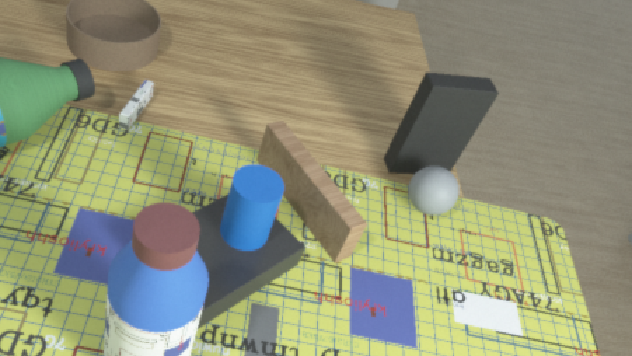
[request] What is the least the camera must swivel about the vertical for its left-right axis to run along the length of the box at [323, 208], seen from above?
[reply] approximately 55 deg
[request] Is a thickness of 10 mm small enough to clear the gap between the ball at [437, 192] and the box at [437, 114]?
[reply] yes
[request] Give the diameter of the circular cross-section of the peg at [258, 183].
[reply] approximately 33 mm
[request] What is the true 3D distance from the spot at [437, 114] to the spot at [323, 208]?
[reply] approximately 128 mm
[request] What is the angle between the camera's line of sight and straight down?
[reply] approximately 48 deg
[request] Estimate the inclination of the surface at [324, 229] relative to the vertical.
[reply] approximately 0 deg
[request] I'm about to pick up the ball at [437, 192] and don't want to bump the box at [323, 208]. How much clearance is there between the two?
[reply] approximately 74 mm
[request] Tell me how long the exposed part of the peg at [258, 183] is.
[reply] approximately 49 mm
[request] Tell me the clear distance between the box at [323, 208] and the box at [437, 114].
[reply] approximately 91 mm
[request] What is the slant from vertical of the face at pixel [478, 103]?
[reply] approximately 0 deg
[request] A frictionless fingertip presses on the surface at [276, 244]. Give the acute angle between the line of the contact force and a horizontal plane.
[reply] approximately 90 deg
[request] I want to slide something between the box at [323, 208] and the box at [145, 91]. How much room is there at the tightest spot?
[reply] approximately 103 mm
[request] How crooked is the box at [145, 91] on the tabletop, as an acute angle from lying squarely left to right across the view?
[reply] approximately 77 deg
